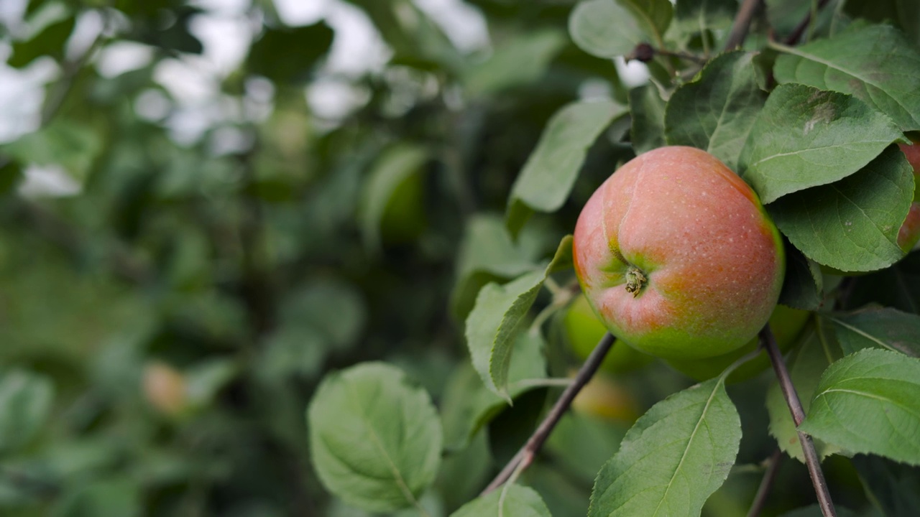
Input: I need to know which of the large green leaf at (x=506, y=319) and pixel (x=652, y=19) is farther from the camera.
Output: pixel (x=652, y=19)
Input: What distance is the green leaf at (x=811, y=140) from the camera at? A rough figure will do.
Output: 0.32 meters
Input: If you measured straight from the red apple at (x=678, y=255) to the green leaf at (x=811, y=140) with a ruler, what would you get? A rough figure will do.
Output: 0.06 meters
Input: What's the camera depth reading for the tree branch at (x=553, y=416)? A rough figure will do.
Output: 0.36 meters
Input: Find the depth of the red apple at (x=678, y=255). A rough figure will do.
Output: 0.32 meters
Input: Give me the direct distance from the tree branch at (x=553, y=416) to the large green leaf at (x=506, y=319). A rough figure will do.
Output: 0.05 meters
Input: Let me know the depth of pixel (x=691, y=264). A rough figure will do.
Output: 0.32 meters
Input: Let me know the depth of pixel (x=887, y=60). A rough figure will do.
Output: 0.34 meters
